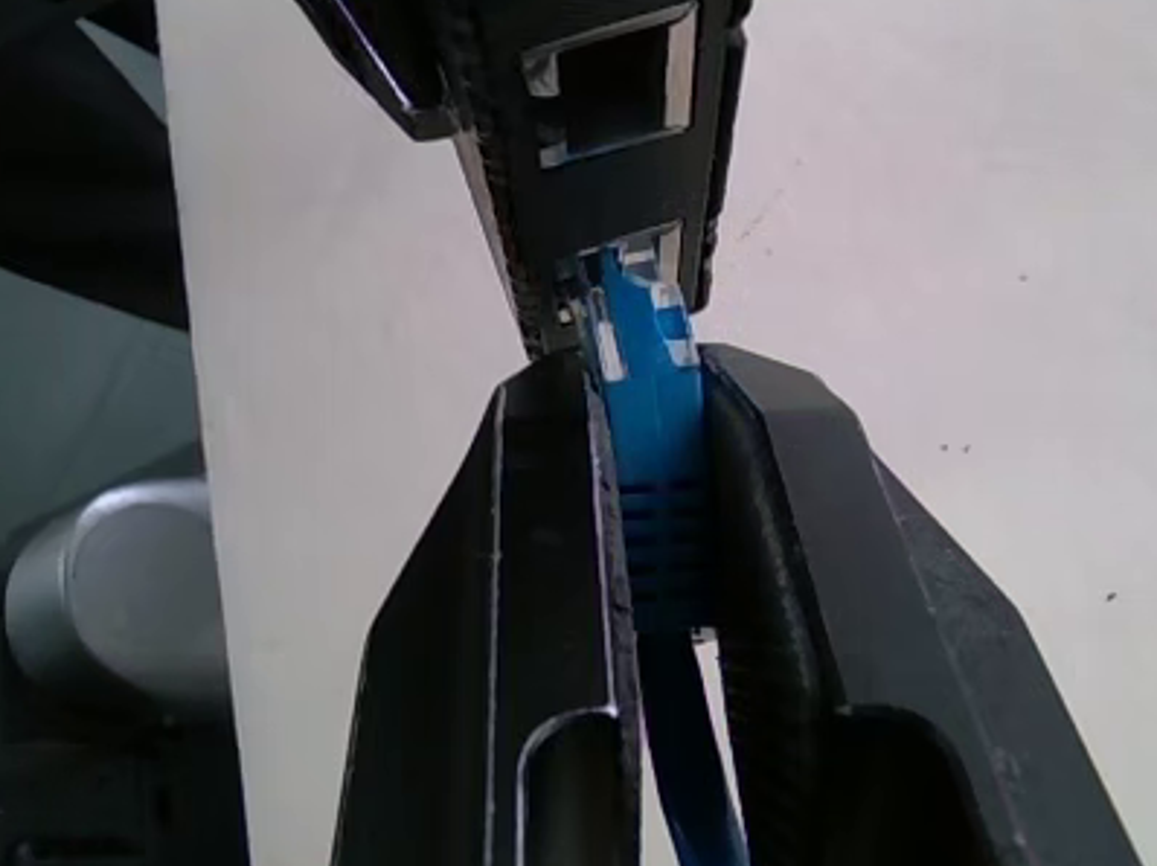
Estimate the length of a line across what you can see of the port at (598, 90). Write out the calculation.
True span: about 1.2 cm
Edge pixels: (537, 108), (694, 64)
Apparent span = sqrt((694 - 537)^2 + (108 - 64)^2) = 163 px
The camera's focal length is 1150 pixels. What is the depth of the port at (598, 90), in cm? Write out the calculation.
Depth = focal length * true span / apparent span = 1150 * 1.2 / 163 = 8.5 cm
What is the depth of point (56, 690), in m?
0.37
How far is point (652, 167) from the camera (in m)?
0.09
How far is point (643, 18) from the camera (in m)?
0.08
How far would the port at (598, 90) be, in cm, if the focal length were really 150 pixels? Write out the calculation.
Depth = focal length * true span / apparent span = 150 * 1.2 / 163 = 1.1 cm
